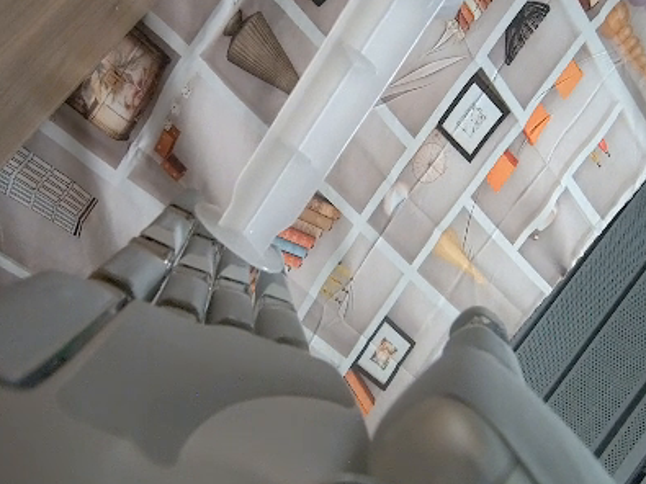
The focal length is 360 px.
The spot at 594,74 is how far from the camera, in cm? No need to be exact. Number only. 72
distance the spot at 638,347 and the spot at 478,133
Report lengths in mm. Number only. 1104
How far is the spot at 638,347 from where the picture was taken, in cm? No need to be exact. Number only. 131
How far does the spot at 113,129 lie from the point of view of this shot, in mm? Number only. 471
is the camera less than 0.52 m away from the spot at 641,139 No.
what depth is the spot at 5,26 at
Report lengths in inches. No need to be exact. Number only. 10
